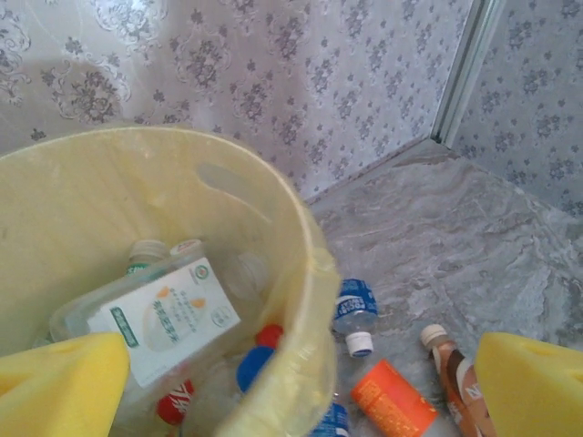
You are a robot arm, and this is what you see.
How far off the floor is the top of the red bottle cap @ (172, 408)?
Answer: approx. 7.5 inches
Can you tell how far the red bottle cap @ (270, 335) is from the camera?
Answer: approx. 11.3 inches
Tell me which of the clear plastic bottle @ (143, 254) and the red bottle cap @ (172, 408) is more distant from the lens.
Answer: the clear plastic bottle
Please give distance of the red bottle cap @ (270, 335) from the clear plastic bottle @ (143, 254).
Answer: approx. 6.1 inches
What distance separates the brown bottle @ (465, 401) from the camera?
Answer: approx. 14.8 inches
